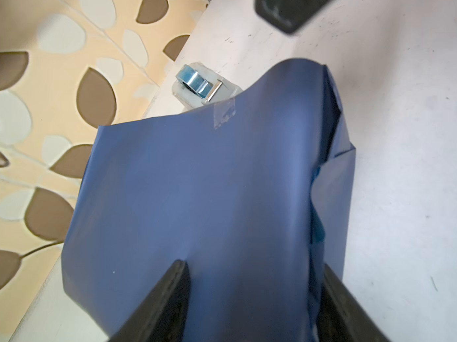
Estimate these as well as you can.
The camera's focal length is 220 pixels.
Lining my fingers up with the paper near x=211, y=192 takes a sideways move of 2.2 centimeters left.
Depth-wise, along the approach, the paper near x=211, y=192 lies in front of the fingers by 3.2 centimeters.
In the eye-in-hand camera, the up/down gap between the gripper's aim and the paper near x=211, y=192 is 1.7 centimeters up.
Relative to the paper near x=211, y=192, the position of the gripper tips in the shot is lower.
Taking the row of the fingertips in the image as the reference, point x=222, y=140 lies above it.
